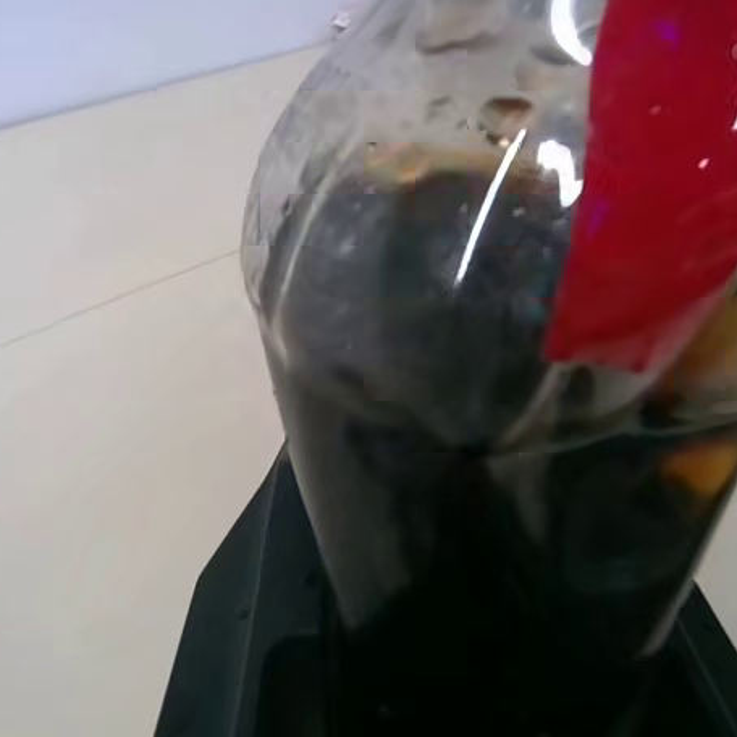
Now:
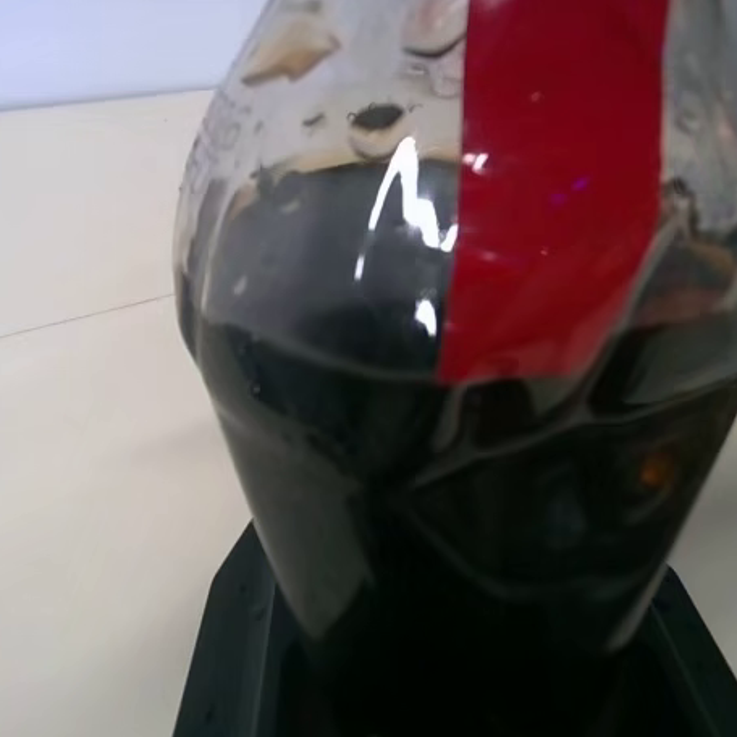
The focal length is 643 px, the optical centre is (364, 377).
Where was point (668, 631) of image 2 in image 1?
on the gripper
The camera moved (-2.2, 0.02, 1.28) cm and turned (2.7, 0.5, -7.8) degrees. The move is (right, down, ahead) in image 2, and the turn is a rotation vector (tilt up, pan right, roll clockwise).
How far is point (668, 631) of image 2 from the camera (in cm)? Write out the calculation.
Match in image 1: it moves with the camera, so can't triangulate
Depth ≈ 6.9 cm
